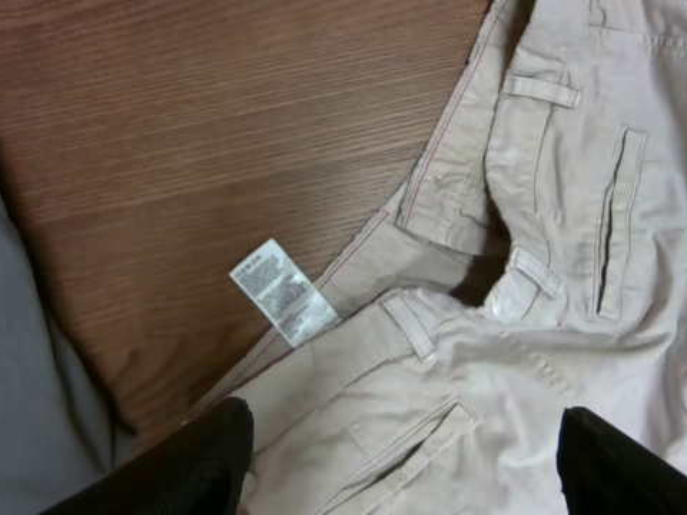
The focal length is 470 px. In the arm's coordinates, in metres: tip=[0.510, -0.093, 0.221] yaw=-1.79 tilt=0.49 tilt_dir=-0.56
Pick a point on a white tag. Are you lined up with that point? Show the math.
White tag: at (268, 276)
Spot straight below the gripper: (348, 310)
Gap right in the image ≈ -0.053 m
Gap up in the image ≈ 0.022 m
Image right, in the arm's axes = (cos(yaw), sin(yaw)) = (cos(-1.79), sin(-1.79)) = (-0.217, -0.976)
Image up, in the arm's axes = (-sin(yaw), cos(yaw)) = (0.976, -0.217)
Move = gap right × image right + gap up × image up = -0.053 × (-0.217, -0.976) + 0.022 × (0.976, -0.217) = (0.033, 0.047) m
Target = tip + move = (0.510, -0.093) + (0.033, 0.047) = (0.543, -0.046) m
Length of the move = √(0.033² + 0.047²) = 0.057 m
Lined up (within 0.02 m)? 0.057 ≥ 0.02, so no
